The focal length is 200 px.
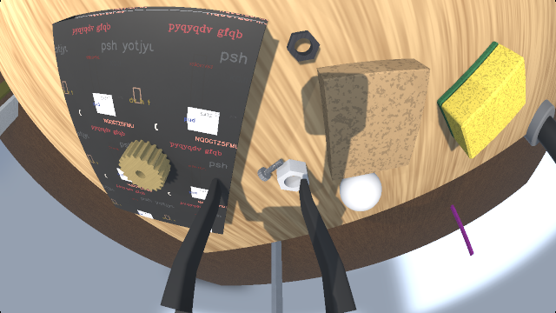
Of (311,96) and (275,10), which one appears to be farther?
(311,96)

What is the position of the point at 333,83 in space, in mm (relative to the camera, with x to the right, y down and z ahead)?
(30, -39, 99)

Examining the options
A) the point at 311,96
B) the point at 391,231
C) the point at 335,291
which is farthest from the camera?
the point at 391,231

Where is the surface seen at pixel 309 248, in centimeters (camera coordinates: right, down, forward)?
(41.4, 119.6, 237.2)

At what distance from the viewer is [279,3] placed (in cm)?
8.6

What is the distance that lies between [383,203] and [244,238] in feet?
0.689

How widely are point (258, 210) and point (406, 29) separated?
0.226 meters

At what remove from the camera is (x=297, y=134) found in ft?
0.492

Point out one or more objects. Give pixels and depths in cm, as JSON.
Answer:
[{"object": "gear", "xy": [145, 163], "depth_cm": 11.2}, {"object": "nut", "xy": [289, 170], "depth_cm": 15.8}, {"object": "box", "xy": [372, 114], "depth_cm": 11.2}, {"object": "book", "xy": [160, 98], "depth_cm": 9.8}, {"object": "sponge", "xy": [480, 101], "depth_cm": 8.5}, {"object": "bolt", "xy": [266, 172], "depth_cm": 16.8}]

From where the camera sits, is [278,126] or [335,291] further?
[278,126]

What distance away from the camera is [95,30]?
0.061 m

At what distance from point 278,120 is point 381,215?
6.939 ft

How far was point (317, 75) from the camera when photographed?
117 mm

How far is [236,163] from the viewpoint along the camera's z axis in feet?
0.562

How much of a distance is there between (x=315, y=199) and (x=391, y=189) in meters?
0.094

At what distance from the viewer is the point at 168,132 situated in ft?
0.380

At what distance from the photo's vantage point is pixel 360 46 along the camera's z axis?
0.102 metres

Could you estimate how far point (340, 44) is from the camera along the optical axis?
0.102 m
